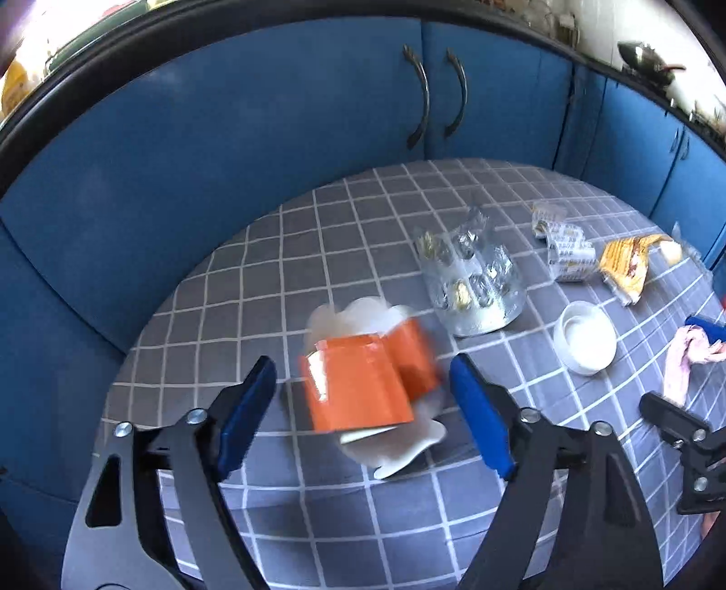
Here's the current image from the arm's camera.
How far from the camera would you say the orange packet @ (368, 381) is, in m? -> 0.089m
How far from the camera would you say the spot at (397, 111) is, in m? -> 0.225m
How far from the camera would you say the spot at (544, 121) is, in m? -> 0.478m
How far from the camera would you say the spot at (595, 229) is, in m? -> 0.169m
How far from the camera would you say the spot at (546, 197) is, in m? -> 0.195m
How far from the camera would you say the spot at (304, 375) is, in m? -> 0.125m
